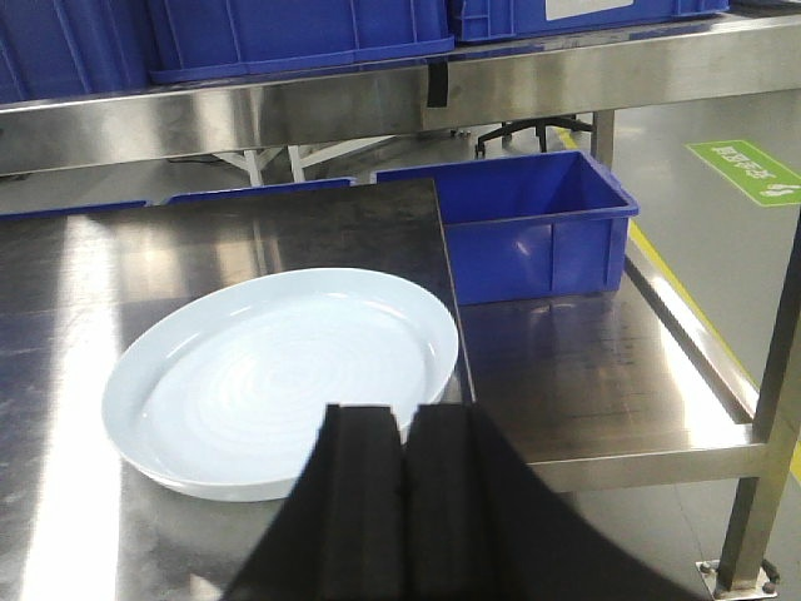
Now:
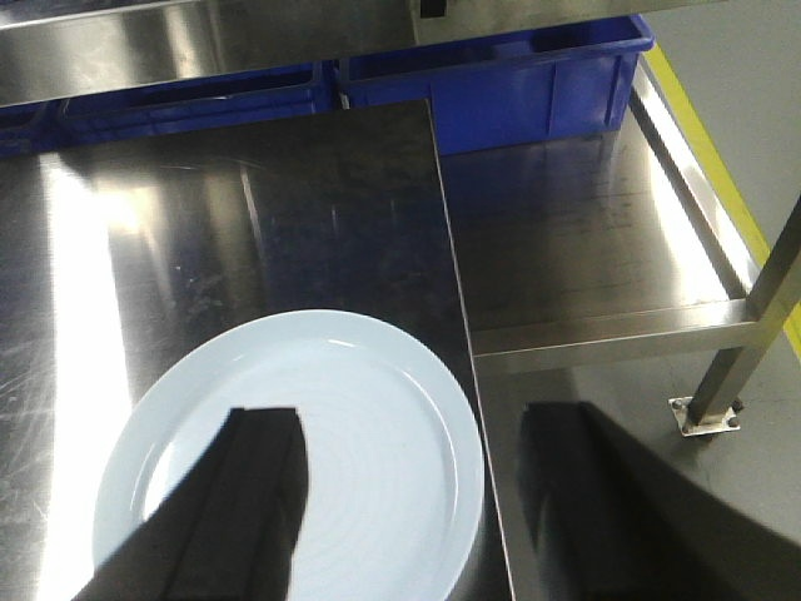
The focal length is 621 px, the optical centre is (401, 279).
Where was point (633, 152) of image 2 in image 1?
[633, 306]
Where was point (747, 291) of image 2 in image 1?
[753, 417]
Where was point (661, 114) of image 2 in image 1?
[656, 277]
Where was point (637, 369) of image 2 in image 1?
[661, 537]
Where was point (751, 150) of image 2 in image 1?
[757, 338]
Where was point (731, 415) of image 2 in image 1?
[765, 579]
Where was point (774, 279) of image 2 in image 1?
[772, 393]
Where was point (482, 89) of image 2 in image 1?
[490, 244]
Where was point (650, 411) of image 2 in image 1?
[678, 580]
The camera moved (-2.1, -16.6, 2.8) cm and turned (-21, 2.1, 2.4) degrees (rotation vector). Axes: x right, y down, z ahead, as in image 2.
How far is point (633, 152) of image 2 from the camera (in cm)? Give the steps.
In image 1: (633, 306)
Lens distortion: small
With the camera's turn undone = (633, 306) rotated by (21, -2.1, -2.4) degrees = (615, 62)
Disparity in y = 62 - 152 = -90 px
Pixels from centre = 62 - 279 = -217 px
Depth = (focal length * move down - pixels from centre * move ahead) / disparity = (621 * (-16.6) - (-217) * 2.8) / (-90) = (-10308.6 - (-607.6)) / (-90) = -9701 / (-90) = 107.8 cm
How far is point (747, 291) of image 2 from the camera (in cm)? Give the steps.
In image 1: (753, 417)
Lens distortion: small
With the camera's turn undone = (753, 417) rotated by (21, -2.1, -2.4) degrees = (721, 172)
Disparity in y = 172 - 291 = -119 px
Pixels from centre = 172 - 279 = -107 px
Depth = (focal length * move down - pixels from centre * move ahead) / disparity = (621 * (-16.6) - (-107) * 2.8) / (-119) = (-10308.6 - (-299.6)) / (-119) = -10009 / (-119) = 84.1 cm
